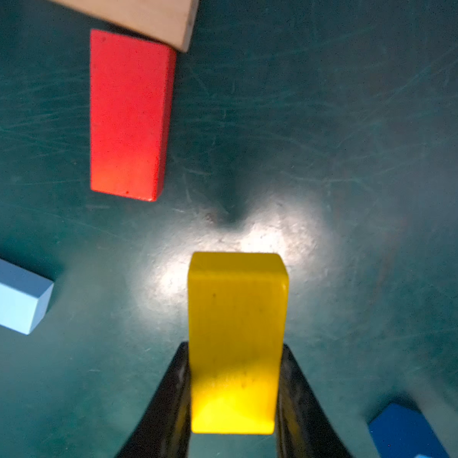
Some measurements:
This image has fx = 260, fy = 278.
[request] Planning a pinch grasp on the yellow block at (x=237, y=283): how wide is it? Roughly is fine.
[reply] 3 cm
[request] How much distance separates the camera from the red block at (x=133, y=64)? Roughly is fine.
[reply] 10 cm
[request] Give me the longest visible dimension of the yellow block at (x=237, y=283). Roughly is fine.
[reply] 6 cm
[request] How far would I have to move to get from the red block at (x=133, y=64) to the yellow block at (x=237, y=283) in a straight line? Roughly is fine.
[reply] 9 cm
